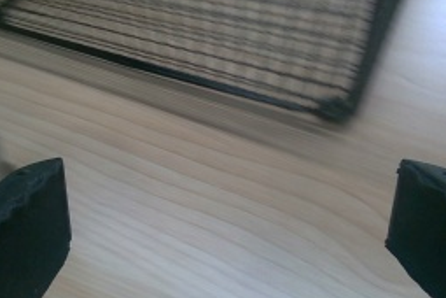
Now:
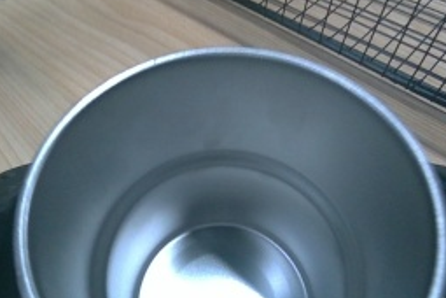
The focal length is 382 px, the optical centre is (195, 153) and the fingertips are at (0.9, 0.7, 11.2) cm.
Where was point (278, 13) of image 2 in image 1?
[70, 40]
